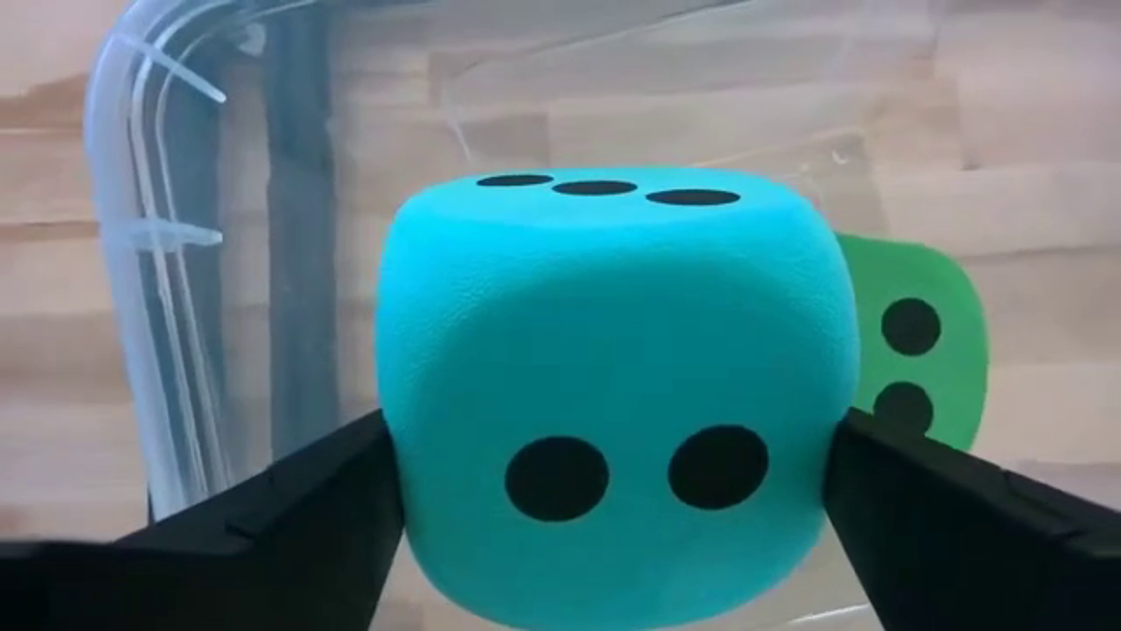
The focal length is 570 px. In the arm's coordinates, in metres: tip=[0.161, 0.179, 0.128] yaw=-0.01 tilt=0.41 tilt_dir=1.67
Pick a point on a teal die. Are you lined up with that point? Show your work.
Teal die: pixel (605, 395)
Spot straight below the gripper: (618, 419)
Offset right in the image ≈ -0.003 m
Offset up in the image ≈ 0.006 m
Image right, in the arm's axes = (cos(yaw), sin(yaw)) = (cos(-0.01), sin(-0.01)) = (1.000, -0.010)
Image up, in the arm's axes = (-sin(yaw), cos(yaw)) = (0.010, 1.000)
Move = offset right * image right + offset up * image up = -0.003 * (1.000, -0.010) + 0.006 * (0.010, 1.000) = (-0.003, 0.006) m
Target = tip + move = (0.161, 0.179) + (-0.003, 0.006) = (0.158, 0.185) m
Length of the move = sqrt((-0.003)^2 + 0.006^2) = 0.007 m
Lined up (within 0.02 m)? 0.007 < 0.02, so yes
